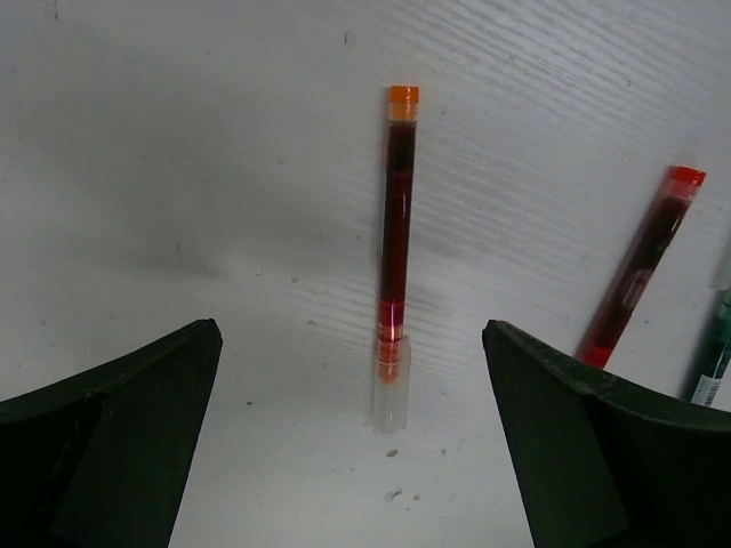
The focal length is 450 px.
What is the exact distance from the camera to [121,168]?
0.151 m

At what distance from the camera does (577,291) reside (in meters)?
0.181

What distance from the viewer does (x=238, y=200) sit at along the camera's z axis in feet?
0.519

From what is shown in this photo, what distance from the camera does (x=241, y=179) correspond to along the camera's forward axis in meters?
0.156

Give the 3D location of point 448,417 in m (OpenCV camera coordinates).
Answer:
(0.036, 0.062, 0.203)

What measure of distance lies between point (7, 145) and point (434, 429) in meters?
0.197

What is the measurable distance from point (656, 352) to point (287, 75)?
18.9 centimetres

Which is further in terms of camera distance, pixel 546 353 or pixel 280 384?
pixel 280 384

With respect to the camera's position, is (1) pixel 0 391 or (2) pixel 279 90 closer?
(2) pixel 279 90

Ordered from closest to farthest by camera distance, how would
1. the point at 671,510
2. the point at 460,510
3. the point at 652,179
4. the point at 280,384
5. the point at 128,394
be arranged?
the point at 671,510, the point at 128,394, the point at 652,179, the point at 280,384, the point at 460,510

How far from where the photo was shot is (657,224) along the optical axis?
0.167m

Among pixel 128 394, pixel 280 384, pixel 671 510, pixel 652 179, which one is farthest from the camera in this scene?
pixel 280 384

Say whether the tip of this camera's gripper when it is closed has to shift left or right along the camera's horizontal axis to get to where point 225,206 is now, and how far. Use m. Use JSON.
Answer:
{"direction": "left", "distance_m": 0.045}

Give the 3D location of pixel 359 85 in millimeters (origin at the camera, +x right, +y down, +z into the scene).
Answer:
(-3, -64, 146)

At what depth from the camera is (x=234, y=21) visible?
136mm

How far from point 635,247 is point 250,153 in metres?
0.150

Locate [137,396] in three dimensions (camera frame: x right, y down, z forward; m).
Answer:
(-0.051, 0.026, 0.098)

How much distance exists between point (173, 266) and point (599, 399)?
0.146 m

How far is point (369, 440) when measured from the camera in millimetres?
205

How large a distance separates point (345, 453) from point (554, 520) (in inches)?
4.94

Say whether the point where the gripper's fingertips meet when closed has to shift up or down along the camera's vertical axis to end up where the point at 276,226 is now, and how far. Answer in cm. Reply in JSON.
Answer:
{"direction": "up", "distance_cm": 3.6}

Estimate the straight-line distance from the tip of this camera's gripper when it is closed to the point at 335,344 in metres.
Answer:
0.037

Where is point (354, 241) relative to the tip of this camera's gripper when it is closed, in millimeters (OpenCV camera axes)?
(1, -31, 17)

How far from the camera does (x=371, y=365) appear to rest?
19.0 centimetres

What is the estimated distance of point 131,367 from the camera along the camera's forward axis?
0.100 m

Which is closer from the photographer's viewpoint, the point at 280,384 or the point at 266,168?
the point at 266,168

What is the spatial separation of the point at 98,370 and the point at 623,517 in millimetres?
106
